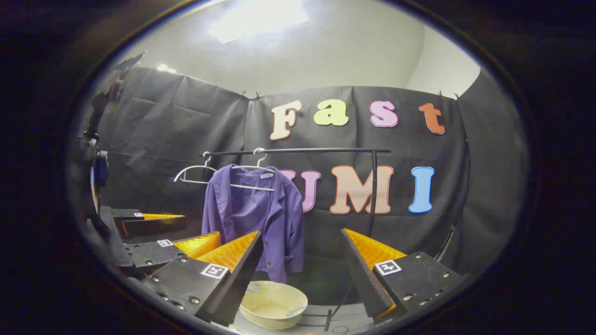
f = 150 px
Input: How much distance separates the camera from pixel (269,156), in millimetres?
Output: It's roughly 1097 mm from the lens.
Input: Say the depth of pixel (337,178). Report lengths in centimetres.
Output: I'd say 84.9 cm.
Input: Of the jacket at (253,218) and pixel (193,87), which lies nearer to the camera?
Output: The closer one is the jacket at (253,218).
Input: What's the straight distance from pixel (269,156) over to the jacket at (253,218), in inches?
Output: Somewhere around 23.8 in.
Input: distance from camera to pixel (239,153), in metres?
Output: About 0.695 m.
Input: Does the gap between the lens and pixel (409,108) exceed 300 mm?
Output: Yes.
